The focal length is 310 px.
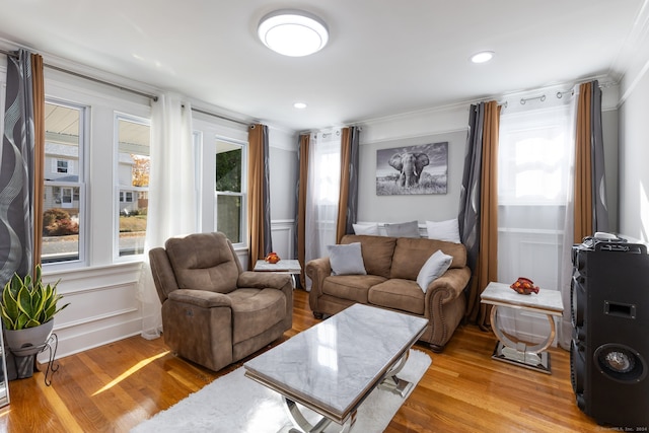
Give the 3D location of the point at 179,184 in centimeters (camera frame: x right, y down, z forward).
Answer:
(-155, -35, 336)

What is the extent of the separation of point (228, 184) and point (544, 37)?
3554mm

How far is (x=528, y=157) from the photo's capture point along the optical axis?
10.4 ft

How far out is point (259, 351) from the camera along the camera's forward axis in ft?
9.11

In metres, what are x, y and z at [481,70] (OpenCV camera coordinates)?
(1.37, -1.28, 2.73)

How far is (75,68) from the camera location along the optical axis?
266cm

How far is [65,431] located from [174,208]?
2.02 meters

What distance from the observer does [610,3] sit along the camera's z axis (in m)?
1.82

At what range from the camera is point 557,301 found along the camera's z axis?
8.20 feet

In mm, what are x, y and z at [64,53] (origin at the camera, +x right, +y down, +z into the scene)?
(-2093, -1314, 2514)

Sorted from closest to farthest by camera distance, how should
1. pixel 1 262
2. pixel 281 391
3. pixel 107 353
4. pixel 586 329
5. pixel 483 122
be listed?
pixel 281 391 → pixel 586 329 → pixel 1 262 → pixel 107 353 → pixel 483 122

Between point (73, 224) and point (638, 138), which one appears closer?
point (638, 138)

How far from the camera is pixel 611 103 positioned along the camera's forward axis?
2801 millimetres

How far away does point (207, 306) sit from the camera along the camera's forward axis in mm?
2285

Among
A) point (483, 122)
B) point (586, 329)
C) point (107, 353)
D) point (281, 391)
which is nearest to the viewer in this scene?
point (281, 391)

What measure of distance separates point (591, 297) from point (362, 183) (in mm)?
2942

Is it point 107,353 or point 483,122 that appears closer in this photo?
point 107,353

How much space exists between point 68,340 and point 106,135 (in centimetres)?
184

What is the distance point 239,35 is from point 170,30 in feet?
1.53

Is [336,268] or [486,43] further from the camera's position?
[336,268]

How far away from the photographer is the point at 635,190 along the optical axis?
2.33 m

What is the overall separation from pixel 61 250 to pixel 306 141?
327 cm

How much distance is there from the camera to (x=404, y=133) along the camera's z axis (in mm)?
4043
